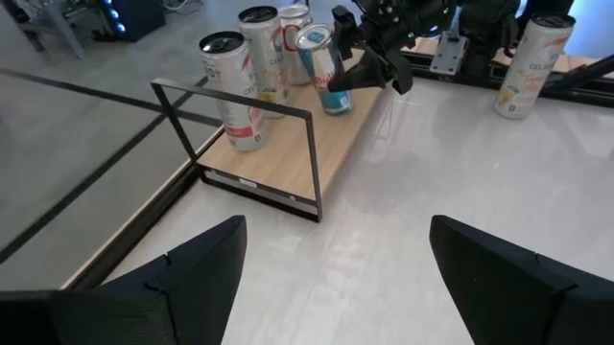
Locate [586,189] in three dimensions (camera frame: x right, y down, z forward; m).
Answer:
(0.386, 0.018, 0.429)

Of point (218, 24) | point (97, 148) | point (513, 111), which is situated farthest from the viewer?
point (218, 24)

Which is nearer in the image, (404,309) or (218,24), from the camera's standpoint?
(404,309)

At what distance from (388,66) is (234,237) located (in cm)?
37.7

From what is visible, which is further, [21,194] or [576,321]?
[21,194]

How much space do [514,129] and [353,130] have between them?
28.6 centimetres

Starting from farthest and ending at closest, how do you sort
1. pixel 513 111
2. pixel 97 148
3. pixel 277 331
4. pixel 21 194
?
pixel 97 148, pixel 21 194, pixel 513 111, pixel 277 331

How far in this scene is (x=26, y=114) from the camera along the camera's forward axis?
7.303 ft

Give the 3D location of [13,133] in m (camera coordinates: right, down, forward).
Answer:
(-1.995, -0.287, 2.074)

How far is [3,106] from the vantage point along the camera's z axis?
2.314 m

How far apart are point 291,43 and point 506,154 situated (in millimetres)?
389

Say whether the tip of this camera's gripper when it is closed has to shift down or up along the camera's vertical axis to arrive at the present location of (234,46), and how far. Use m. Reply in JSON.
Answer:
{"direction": "up", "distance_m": 0.168}

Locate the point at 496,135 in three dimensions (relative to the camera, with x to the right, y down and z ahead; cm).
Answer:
(31.5, -6.9, 52.1)

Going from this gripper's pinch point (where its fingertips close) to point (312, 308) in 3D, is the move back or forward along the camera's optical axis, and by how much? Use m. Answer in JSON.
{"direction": "forward", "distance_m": 0.245}

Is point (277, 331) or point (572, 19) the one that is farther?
point (572, 19)

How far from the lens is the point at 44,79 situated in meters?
2.584

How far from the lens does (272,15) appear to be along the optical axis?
40.7 cm

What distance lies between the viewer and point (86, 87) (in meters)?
2.426

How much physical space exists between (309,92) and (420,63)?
0.960ft

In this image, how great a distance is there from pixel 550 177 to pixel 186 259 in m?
0.536

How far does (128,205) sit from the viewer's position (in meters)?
1.576

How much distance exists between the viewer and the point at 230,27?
3060 mm

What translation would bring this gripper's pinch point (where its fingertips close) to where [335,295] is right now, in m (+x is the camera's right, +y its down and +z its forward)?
(0.019, 0.120, 0.252)

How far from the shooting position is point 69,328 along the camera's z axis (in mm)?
38

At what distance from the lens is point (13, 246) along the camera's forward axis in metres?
1.450

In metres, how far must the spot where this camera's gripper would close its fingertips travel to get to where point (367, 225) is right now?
0.324

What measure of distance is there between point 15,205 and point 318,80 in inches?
78.00
